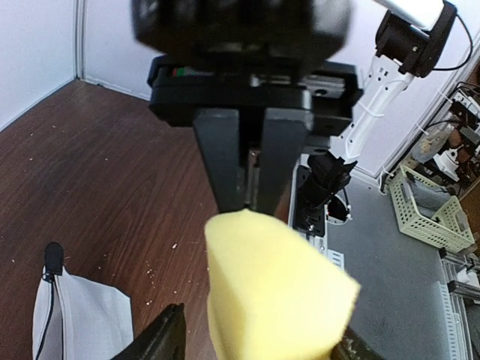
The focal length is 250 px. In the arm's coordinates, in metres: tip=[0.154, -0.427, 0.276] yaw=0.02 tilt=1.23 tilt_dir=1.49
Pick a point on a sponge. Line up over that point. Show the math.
Sponge: at (280, 301)
Going straight down, the gripper lands at: (249, 318)
Error right in the image ≈ -0.003 m
Error up in the image ≈ -0.006 m, ignoring height (the point only appears above the landing spot because of the viewpoint)
Image right, in the arm's axes = (cos(yaw), sin(yaw)) = (cos(0.02), sin(0.02)) = (1.000, 0.020)
Image up, in the arm's axes = (-sin(yaw), cos(yaw)) = (-0.020, 1.000)
Move = error right × image right + error up × image up = -0.003 × (1.000, 0.020) + (-0.006) × (-0.020, 1.000) = (-0.003, -0.006) m
New position = tip + move = (0.154, -0.427) + (-0.003, -0.006) = (0.151, -0.433) m
Distance to move = √((-0.003)² + (-0.006)²) = 0.007 m
Lined up to begin with (within 0.02 m)? 0.007 < 0.02, so yes
